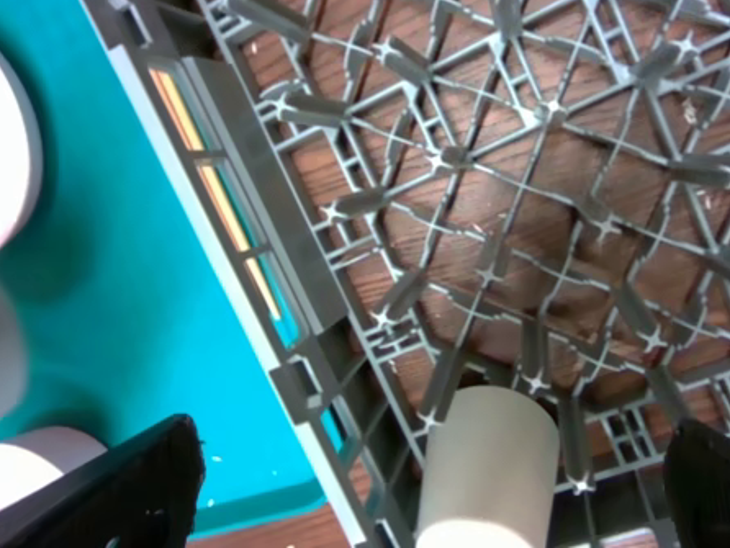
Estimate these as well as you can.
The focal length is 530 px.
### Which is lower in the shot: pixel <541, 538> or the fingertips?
pixel <541, 538>

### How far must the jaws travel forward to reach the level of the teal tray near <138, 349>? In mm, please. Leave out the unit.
238

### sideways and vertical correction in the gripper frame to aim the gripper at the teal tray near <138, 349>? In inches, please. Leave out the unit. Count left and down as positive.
(8.2, 5.8)

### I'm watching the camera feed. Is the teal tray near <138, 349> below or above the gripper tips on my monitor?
above

